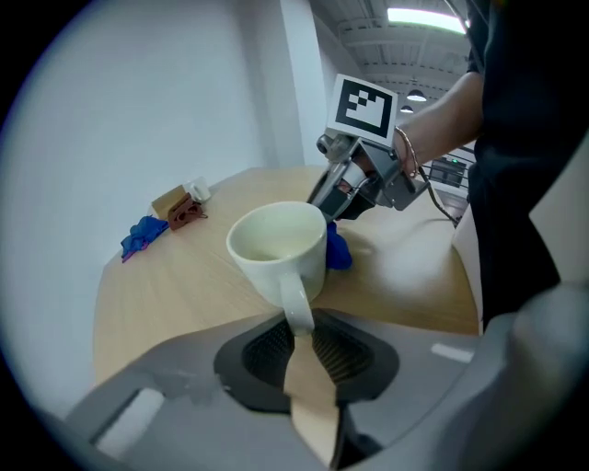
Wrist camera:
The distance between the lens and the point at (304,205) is 15 cm.
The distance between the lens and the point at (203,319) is 14 cm.
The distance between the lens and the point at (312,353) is 11 cm.
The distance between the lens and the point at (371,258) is 18 cm.
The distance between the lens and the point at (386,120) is 10 cm.
